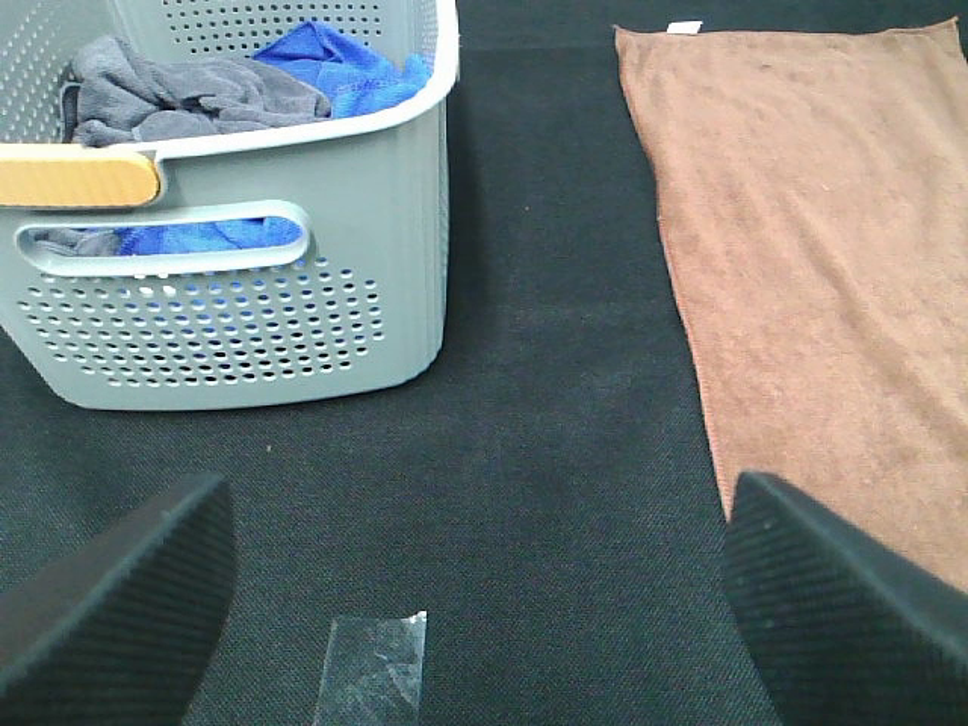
- Along the tool's pointing axis, how far past the tip is the basket at pixel x=330, y=313? Report lengths in mm. Roughly is fine.
- 250 mm
- Where is the basket at pixel x=330, y=313 left-right relative to the gripper fingers, and how far? Report lengths in mm. Roughly is fine.
- left: 72 mm
